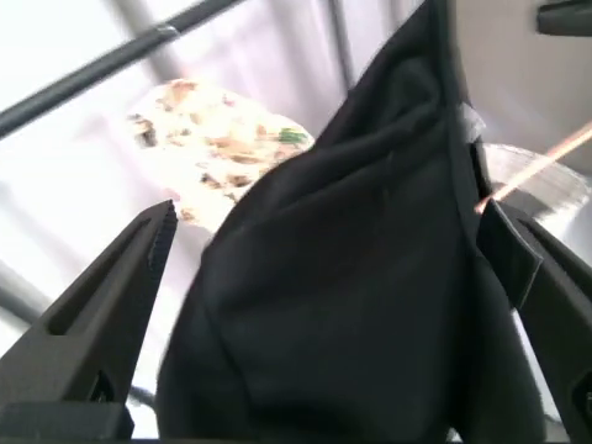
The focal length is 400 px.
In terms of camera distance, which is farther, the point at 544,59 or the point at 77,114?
the point at 544,59

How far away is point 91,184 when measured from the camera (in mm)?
990

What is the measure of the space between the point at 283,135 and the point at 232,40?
1.924ft

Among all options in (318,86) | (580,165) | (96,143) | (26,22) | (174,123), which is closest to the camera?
(174,123)

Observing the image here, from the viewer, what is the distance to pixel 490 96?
1676mm

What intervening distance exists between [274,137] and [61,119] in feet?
1.836

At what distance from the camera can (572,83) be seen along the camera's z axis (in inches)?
56.35

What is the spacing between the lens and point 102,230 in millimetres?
1057

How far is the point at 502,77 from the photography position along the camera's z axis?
1.589 meters

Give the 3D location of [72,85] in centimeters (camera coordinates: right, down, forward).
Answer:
(-28.4, -17.3, 50.8)

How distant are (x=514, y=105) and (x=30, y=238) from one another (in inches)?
68.59

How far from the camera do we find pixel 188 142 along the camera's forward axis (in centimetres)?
66.4

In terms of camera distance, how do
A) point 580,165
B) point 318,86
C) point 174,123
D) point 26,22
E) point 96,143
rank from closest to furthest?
point 174,123 < point 26,22 < point 96,143 < point 318,86 < point 580,165

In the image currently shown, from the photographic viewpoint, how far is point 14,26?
0.773 m

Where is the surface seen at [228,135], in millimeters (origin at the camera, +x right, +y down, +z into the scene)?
(-111, -144, 665)

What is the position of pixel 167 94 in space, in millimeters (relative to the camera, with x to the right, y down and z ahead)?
(-199, -198, 621)

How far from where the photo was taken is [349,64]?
1.342 metres

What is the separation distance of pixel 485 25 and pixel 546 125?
1.514 ft

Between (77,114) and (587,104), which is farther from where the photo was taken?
(587,104)

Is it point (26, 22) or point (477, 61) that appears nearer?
point (26, 22)

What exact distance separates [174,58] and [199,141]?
448 mm

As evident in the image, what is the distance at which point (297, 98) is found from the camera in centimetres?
126.8

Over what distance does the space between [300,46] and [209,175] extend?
666 millimetres
